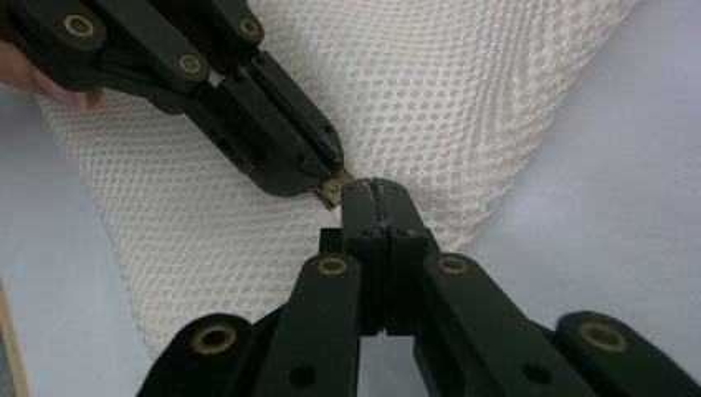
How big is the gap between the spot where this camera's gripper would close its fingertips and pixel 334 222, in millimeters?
15

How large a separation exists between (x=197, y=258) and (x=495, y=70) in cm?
11.7

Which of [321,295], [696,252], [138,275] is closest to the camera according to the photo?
[321,295]

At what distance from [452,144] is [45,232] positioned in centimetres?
19.1

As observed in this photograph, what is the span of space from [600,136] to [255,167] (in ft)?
0.36

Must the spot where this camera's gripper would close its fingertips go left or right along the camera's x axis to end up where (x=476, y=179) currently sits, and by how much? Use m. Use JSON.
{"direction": "right", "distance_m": 0.026}

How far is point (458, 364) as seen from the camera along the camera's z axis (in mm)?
55

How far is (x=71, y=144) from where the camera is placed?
15.4 cm

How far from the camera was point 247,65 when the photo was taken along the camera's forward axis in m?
0.11

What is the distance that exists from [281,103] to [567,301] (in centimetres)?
10.1

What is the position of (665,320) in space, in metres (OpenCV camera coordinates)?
(0.081, 0.031, 0.091)

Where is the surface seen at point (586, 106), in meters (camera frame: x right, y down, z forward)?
(0.077, -0.030, 0.116)

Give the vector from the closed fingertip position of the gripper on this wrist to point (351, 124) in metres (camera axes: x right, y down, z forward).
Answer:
(-0.008, -0.034, 0.012)

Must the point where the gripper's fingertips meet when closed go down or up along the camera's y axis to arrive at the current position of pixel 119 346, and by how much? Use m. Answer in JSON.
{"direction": "down", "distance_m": 0.049}

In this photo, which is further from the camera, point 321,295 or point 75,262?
point 75,262

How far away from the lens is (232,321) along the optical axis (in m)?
0.06

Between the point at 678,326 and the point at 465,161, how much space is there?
0.07 meters

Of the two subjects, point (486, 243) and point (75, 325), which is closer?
point (486, 243)

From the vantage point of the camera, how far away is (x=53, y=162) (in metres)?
0.19

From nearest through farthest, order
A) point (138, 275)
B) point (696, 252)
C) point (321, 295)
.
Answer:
1. point (321, 295)
2. point (696, 252)
3. point (138, 275)

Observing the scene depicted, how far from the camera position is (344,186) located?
0.10 metres

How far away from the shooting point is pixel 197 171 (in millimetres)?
138

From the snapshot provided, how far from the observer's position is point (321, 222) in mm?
108

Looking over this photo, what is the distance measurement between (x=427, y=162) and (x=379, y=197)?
0.02 meters

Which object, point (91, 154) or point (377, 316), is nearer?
point (377, 316)

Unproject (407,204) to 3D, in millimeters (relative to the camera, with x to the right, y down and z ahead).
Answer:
(14, 1, 87)

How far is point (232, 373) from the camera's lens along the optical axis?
49 millimetres
